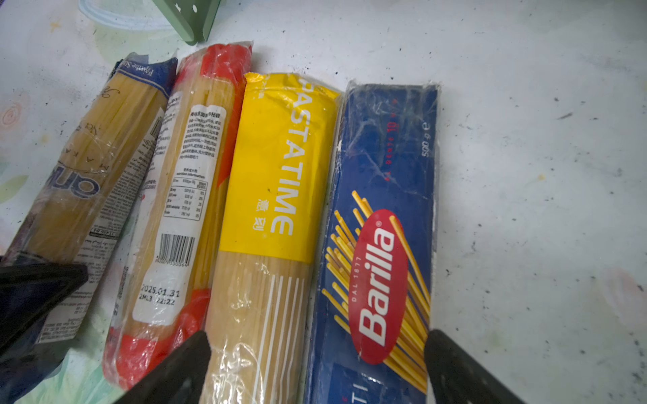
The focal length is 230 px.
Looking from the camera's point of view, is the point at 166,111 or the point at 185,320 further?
the point at 166,111

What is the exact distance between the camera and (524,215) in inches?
6.42

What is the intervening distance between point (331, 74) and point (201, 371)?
0.756 ft

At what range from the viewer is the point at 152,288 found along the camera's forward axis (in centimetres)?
16.2

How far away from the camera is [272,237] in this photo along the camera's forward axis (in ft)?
0.519

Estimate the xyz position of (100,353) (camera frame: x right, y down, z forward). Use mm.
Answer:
(-195, 117, 204)

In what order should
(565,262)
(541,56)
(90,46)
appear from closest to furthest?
(565,262) < (541,56) < (90,46)

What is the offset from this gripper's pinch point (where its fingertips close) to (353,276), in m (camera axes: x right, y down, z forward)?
(0.024, -0.014, 0.046)

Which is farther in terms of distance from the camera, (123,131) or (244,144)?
(123,131)

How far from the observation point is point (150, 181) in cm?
19.3

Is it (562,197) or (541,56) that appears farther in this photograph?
(541,56)

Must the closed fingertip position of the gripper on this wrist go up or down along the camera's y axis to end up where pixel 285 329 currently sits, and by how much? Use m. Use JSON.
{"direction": "down", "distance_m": 0.020}

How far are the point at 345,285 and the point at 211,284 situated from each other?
0.109 meters

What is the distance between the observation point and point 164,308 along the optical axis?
0.521 ft

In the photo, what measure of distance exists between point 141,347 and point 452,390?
18.5cm

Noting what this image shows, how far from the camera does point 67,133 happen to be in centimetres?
26.9

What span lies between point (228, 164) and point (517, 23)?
0.269 m

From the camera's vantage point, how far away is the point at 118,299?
0.568ft

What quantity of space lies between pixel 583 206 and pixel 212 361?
271mm

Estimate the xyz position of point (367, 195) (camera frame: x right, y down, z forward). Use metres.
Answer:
(0.032, -0.011, 0.146)

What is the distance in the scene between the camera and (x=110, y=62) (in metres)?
0.280

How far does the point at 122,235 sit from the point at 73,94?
0.663 feet

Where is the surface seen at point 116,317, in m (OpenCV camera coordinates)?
(-0.148, 0.071, 0.168)

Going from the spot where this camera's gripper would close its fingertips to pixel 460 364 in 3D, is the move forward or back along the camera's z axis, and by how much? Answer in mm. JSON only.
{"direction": "back", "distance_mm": 23}

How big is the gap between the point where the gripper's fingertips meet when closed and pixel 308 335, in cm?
8.1

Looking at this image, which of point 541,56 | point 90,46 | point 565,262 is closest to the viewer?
point 565,262

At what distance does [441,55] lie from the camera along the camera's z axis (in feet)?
0.657
